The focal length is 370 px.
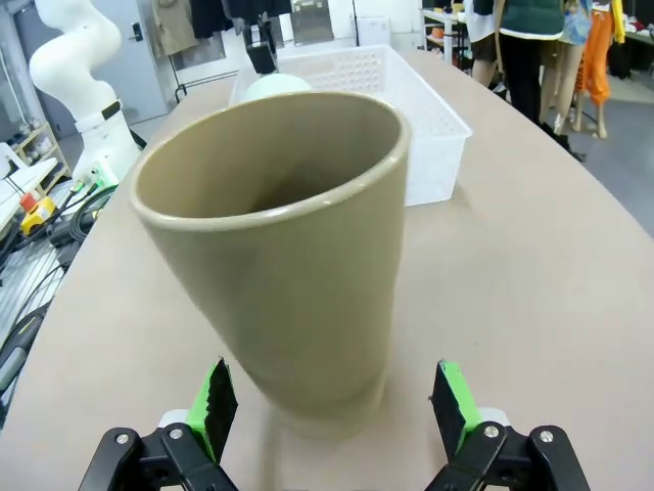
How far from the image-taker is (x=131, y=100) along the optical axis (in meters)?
3.166

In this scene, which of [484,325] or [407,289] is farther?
[407,289]

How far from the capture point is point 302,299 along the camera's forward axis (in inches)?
3.61

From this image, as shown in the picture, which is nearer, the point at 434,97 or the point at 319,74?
the point at 434,97

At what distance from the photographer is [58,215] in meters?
0.647

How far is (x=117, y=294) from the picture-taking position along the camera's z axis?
0.978ft

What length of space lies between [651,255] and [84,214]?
89.5cm

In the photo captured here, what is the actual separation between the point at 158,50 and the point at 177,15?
16.45 inches

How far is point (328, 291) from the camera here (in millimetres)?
93

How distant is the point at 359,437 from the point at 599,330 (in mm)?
178

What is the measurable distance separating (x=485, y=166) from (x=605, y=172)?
206.6 centimetres

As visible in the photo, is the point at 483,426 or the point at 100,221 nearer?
the point at 483,426

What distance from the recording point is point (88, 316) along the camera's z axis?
0.281 m

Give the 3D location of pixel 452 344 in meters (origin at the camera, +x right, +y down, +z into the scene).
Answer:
(0.078, 0.054, 0.223)

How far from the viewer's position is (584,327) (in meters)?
0.211

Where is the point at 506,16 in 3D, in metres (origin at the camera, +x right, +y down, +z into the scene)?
(0.786, -1.078, 1.270)

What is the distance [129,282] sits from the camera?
1.006ft

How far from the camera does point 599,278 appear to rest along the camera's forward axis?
23.8 cm

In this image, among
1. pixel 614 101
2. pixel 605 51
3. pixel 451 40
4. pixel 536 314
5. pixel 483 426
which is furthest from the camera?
pixel 614 101

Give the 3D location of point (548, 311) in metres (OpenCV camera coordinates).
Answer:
(0.153, 0.036, 0.227)

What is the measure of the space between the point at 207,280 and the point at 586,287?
26.9 centimetres

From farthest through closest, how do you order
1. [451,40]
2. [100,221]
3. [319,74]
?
[451,40] → [319,74] → [100,221]

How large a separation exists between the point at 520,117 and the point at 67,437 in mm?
622
